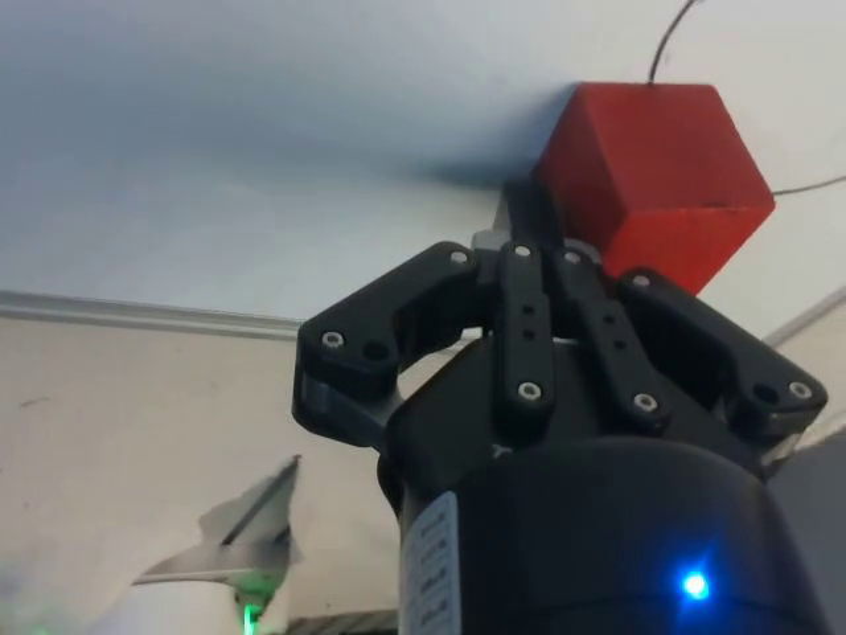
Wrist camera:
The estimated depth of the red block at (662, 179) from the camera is 21.3 cm.
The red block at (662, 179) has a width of 6.7 cm.
